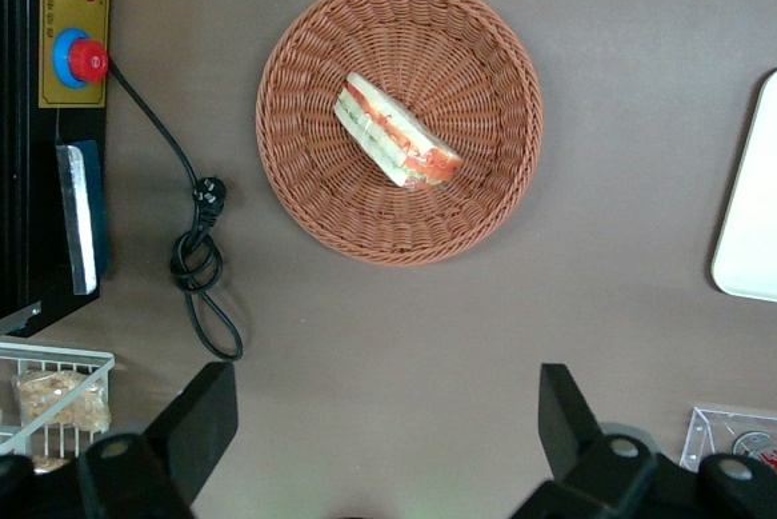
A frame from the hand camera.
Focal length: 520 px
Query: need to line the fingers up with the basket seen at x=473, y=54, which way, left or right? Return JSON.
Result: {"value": "right"}
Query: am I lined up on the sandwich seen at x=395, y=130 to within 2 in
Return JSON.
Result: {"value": false}
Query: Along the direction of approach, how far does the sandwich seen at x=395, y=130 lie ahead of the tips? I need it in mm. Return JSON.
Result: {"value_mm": 333}
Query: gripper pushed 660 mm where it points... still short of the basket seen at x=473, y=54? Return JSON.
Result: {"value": false}
